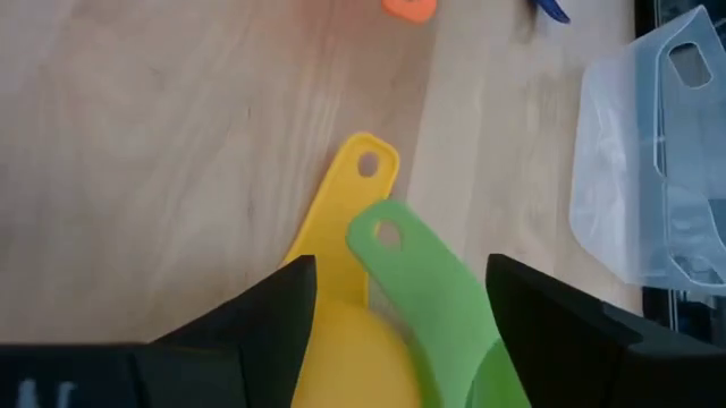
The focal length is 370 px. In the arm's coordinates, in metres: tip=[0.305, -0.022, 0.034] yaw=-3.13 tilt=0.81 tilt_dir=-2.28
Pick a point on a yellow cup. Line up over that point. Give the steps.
Yellow cup: at (340, 227)
Where the gripper would land: (335, 273)
Error right in the picture ≈ 0.003 m
Error up in the picture ≈ 0.018 m
Picture right, in the arm's axes = (cos(yaw), sin(yaw)) = (cos(-3.13), sin(-3.13)) = (-1.000, -0.012)
Picture up, in the arm's axes = (-sin(yaw), cos(yaw)) = (0.012, -1.000)
Move = error right × picture right + error up × picture up = 0.003 × (-1.000, -0.012) + 0.018 × (0.012, -1.000) = (-0.003, -0.018) m
Target = tip + move = (0.305, -0.022) + (-0.003, -0.018) = (0.302, -0.040) m
Distance to move = √((-0.003)² + (-0.018)²) = 0.018 m
Already lined up (within 0.02 m)? 0.018 < 0.02, so yes
